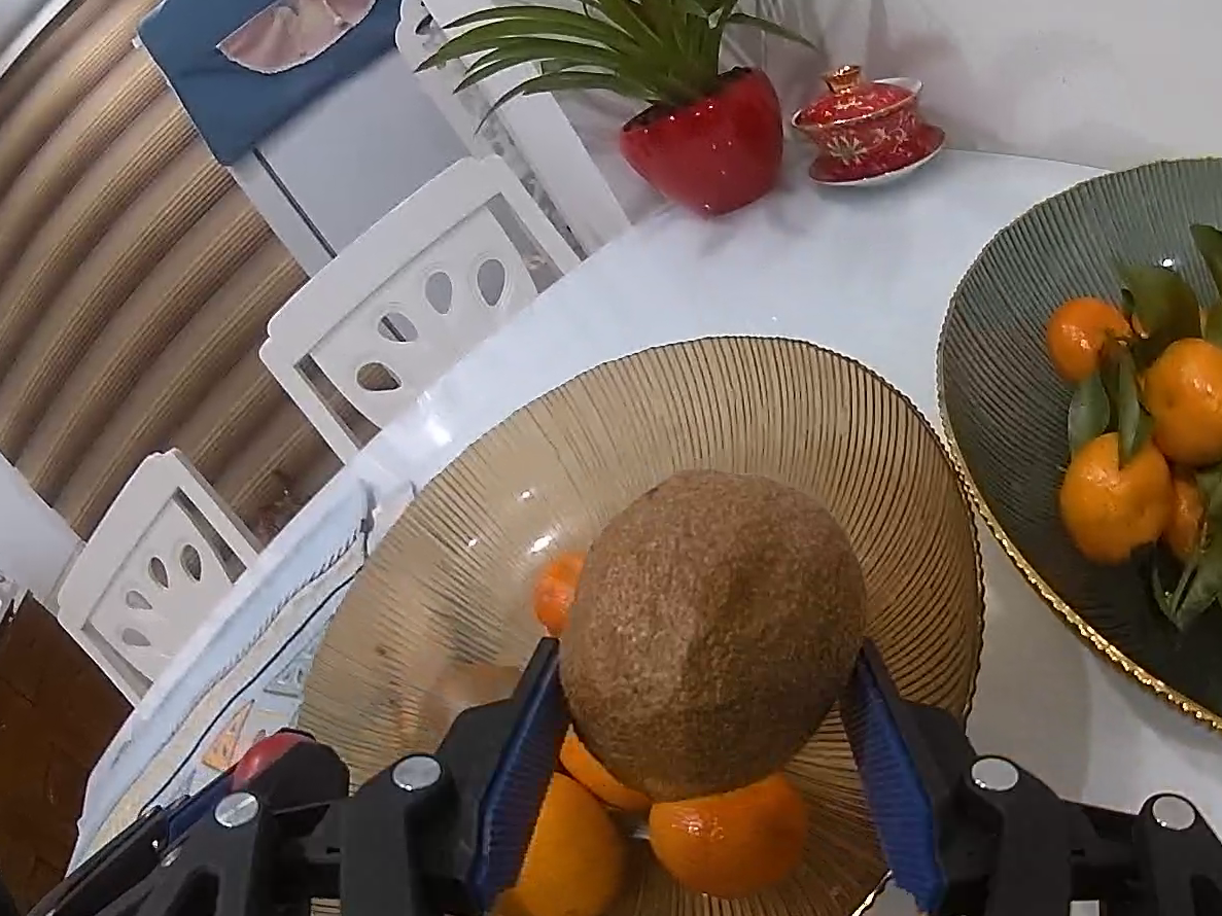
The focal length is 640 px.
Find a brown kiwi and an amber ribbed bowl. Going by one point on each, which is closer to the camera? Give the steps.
Brown kiwi: at (710, 643), depth ≈ 9.4 cm
Amber ribbed bowl: at (435, 630), depth ≈ 28.7 cm
Compare the depths: 9.4 < 28.7
Closer to the camera: brown kiwi
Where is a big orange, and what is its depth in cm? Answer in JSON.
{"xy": [1111, 508], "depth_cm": 15.6}
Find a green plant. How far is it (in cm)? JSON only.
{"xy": [636, 16], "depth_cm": 41.8}
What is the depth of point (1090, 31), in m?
0.275
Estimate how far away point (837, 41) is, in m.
0.464
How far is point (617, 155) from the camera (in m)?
0.622
